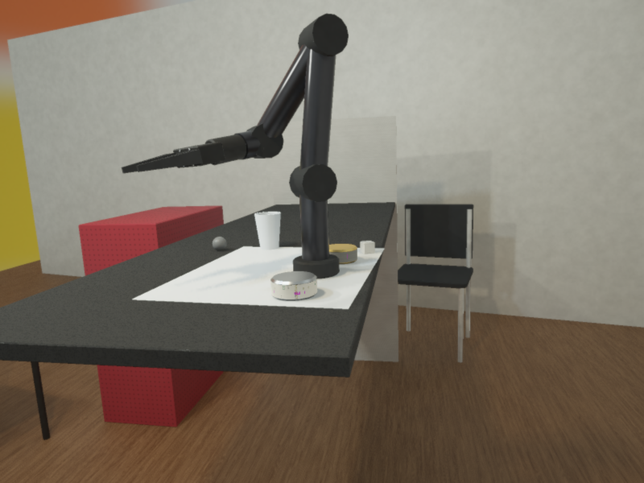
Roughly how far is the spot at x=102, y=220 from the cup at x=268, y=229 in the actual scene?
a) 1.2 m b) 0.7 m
a) 1.2 m
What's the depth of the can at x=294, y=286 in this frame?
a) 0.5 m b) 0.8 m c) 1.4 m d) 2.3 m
b) 0.8 m
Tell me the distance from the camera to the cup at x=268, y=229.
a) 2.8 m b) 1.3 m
b) 1.3 m
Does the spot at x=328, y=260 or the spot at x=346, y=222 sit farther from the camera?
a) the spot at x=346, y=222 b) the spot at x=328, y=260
a) the spot at x=346, y=222
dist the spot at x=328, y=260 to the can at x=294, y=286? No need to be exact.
0.2 m
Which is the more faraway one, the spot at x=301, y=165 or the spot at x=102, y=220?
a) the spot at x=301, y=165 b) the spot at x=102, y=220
b) the spot at x=102, y=220
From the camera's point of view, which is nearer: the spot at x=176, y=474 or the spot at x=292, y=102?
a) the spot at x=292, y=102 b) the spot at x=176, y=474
a) the spot at x=292, y=102
